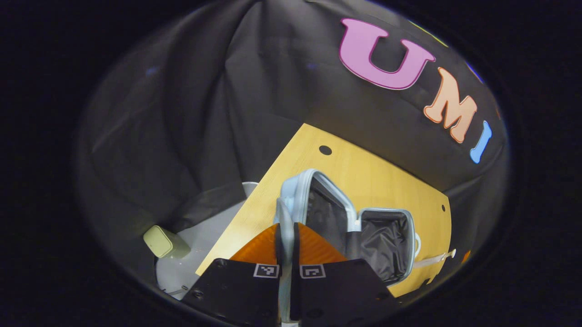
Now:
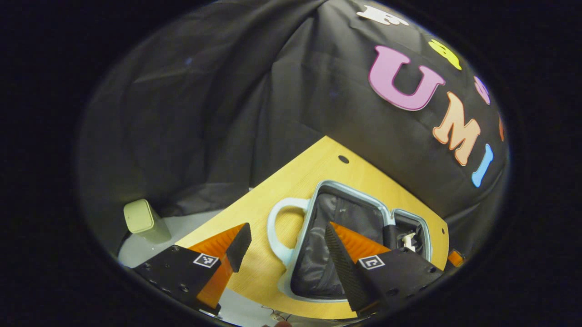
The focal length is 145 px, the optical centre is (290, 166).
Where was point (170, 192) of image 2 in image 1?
[175, 211]
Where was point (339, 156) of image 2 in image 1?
[320, 147]
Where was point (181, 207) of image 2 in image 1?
[188, 219]
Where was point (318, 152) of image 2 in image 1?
[296, 150]
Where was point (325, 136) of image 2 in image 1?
[304, 125]
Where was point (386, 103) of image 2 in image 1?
[366, 84]
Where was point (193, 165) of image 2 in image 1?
[184, 183]
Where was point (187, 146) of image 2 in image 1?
[171, 170]
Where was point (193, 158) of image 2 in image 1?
[181, 178]
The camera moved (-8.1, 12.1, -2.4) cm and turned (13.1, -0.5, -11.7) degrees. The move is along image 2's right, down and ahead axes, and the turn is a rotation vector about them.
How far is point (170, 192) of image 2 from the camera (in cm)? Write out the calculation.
Same point in image 1: (175, 211)
Lens distortion: too large to triangulate
Depth ≈ 55.8 cm
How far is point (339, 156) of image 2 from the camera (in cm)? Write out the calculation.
Same point in image 1: (320, 147)
Lens distortion: small
Corrected for the turn = (320, 147) rotated by (-13.1, 0.5, 11.7) degrees = (321, 187)
Shift in y = 187 - 156 = 31 px
Pixels from centre = 187 - 166 = 21 px
Depth = (focal length × move down - pixels from centre × move ahead) / shift = (145 × 12.1 - 21 × (-2.4)) / 31 = (1754.5 - (-50.4)) / 31 = 1804.9 / 31 = 58.2 cm
